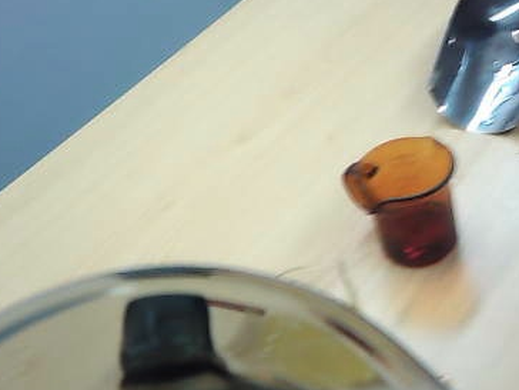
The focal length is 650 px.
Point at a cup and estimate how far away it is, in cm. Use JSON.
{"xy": [399, 183], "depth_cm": 41.3}
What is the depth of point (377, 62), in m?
0.588
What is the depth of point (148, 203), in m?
0.537
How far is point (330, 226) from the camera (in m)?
0.454
